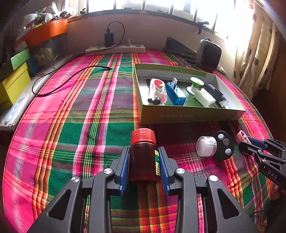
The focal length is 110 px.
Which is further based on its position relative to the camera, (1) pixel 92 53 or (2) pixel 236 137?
(1) pixel 92 53

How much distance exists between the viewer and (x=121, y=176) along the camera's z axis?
2.86 inches

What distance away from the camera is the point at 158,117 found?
149 millimetres

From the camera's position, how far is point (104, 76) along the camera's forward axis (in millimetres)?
243

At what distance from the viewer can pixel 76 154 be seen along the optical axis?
0.118m

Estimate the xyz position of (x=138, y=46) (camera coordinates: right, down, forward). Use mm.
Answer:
(-22, -322, 396)

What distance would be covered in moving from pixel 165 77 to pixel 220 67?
0.458m

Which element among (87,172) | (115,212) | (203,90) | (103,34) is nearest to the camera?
(115,212)

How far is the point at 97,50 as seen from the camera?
1.181ft

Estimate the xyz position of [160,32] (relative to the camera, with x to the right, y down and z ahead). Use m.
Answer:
(0.089, -0.448, 0.417)

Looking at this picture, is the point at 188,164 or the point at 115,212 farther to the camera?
the point at 188,164

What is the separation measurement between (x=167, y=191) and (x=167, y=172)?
0.015 meters

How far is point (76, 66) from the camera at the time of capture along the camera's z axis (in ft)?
0.941

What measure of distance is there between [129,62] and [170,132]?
26.5 centimetres

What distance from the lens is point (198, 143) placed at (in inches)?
5.36

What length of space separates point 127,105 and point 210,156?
0.507 ft

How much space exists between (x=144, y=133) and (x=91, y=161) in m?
0.073

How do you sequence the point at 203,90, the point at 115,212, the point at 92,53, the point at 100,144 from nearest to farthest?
1. the point at 115,212
2. the point at 100,144
3. the point at 203,90
4. the point at 92,53

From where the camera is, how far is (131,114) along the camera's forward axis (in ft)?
0.555

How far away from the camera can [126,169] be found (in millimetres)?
88

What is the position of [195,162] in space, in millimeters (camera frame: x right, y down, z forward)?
(70, 53, 128)

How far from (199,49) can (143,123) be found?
0.421 meters
